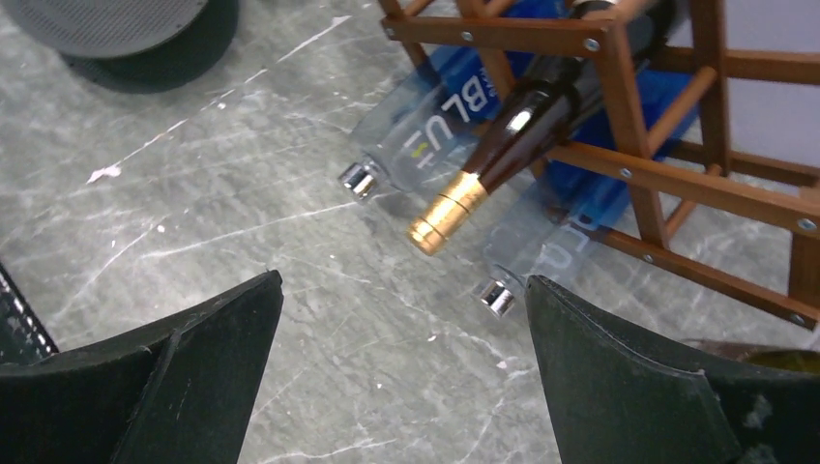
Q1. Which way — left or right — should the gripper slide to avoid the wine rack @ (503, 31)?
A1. left

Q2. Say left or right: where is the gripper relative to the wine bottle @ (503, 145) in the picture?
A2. left

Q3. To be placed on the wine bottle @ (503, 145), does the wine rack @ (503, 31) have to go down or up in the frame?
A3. down

